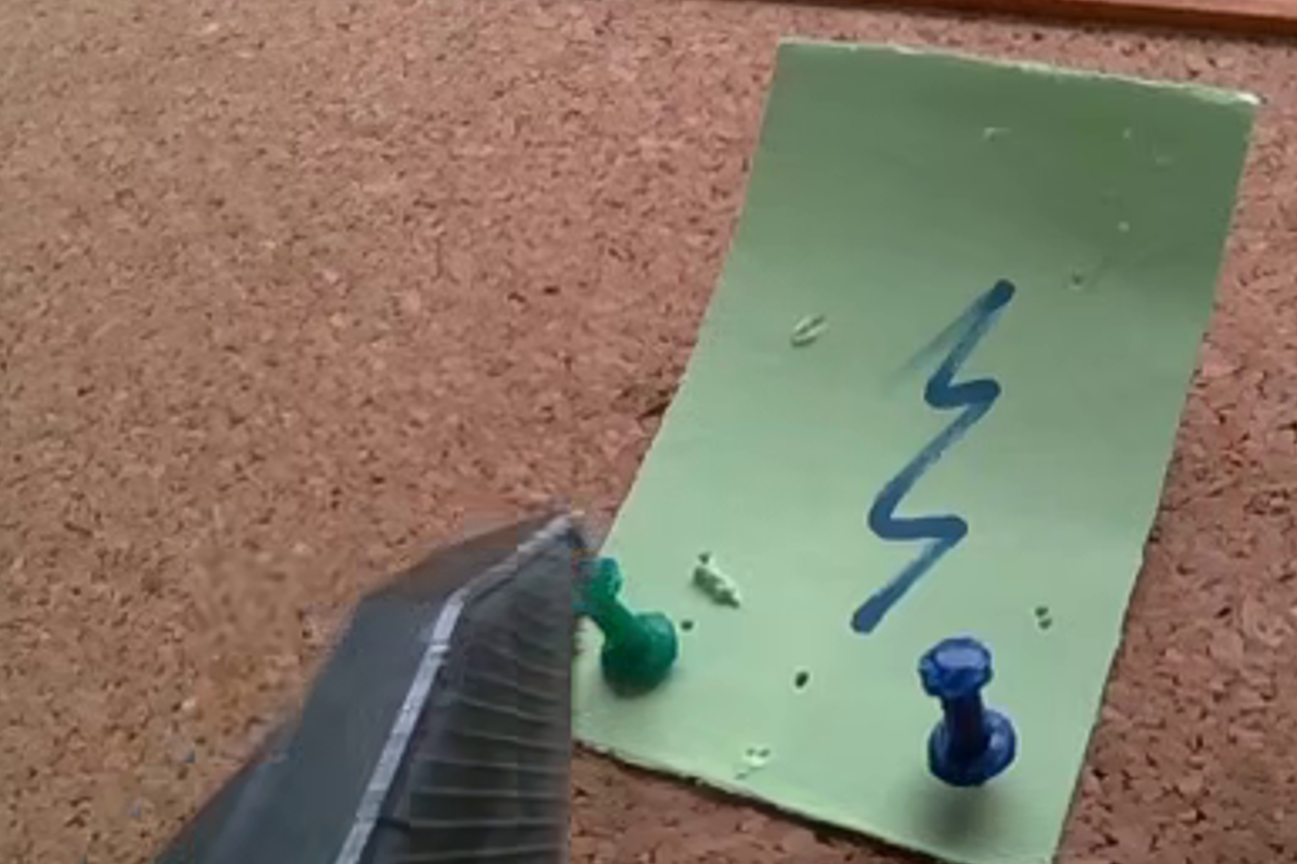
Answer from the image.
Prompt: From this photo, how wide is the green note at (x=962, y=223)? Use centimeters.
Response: 5.0 centimeters wide.

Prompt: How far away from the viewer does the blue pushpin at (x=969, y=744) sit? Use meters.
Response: Depth: 0.105 meters.

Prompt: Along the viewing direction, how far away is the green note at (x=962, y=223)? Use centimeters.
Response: I'd estimate 13.5 centimeters.

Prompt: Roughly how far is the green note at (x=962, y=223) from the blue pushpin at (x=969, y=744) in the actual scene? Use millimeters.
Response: Looks like 56 millimeters.

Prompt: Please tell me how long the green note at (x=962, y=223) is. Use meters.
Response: Around 0.076 meters long.

